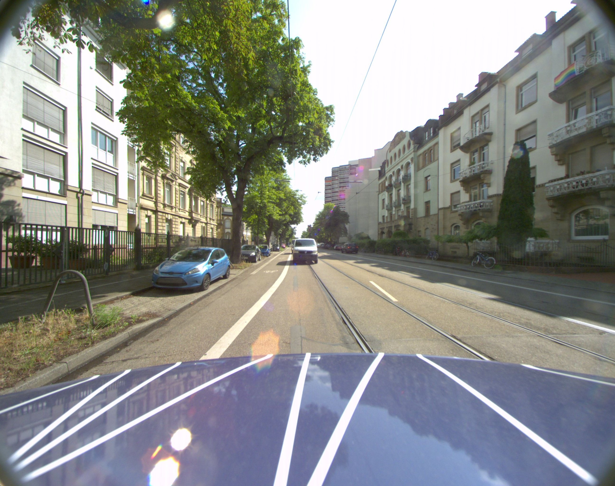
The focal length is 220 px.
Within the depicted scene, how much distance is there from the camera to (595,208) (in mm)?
12933

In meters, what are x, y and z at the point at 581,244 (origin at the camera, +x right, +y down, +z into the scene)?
(16.88, -0.07, 13.37)

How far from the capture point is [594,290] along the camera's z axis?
7876 millimetres

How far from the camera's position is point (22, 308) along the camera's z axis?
512cm

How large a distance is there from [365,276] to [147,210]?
20.9 meters

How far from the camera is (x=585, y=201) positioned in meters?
13.2

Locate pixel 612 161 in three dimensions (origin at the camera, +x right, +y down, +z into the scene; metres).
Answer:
(17.00, -4.66, 12.08)

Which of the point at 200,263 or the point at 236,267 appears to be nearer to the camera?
the point at 200,263

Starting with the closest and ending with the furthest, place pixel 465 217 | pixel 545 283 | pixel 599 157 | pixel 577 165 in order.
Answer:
pixel 545 283 → pixel 599 157 → pixel 577 165 → pixel 465 217

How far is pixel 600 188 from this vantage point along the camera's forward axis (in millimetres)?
12715

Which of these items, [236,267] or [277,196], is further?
[277,196]

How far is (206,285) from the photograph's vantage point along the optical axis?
296 inches

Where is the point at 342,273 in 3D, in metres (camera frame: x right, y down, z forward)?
(1.86, 1.52, 11.77)

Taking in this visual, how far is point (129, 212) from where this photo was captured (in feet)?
59.6

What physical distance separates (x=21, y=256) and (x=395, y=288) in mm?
11729

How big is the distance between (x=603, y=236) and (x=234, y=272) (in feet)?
71.9

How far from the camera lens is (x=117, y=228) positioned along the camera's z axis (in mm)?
16926

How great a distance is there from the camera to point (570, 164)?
1409 cm

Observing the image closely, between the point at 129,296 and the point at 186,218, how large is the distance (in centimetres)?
2393

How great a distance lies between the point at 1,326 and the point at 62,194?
13480 millimetres

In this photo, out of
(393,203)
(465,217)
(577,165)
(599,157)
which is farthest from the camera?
(393,203)

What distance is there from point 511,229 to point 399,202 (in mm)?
26281

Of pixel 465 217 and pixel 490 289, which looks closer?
pixel 490 289
